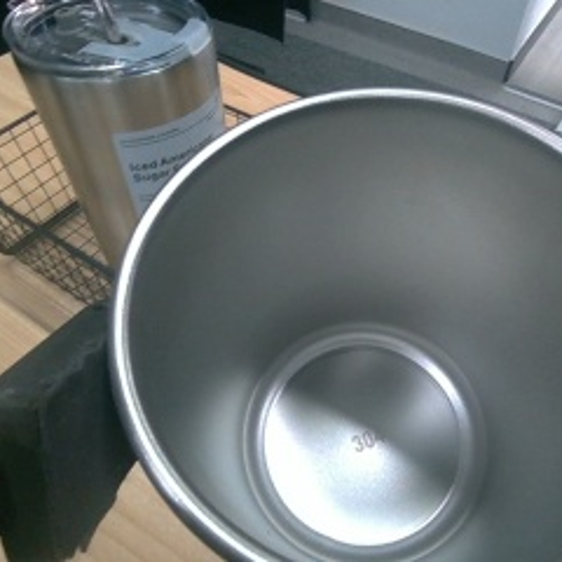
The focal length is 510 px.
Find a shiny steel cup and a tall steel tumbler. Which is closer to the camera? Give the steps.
Shiny steel cup: at (403, 345), depth ≈ 12.4 cm
Tall steel tumbler: at (115, 57), depth ≈ 21.4 cm
Depths: 12.4 < 21.4
Closer: shiny steel cup
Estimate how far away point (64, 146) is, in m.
0.236
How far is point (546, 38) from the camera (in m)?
1.910
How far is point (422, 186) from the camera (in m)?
0.097
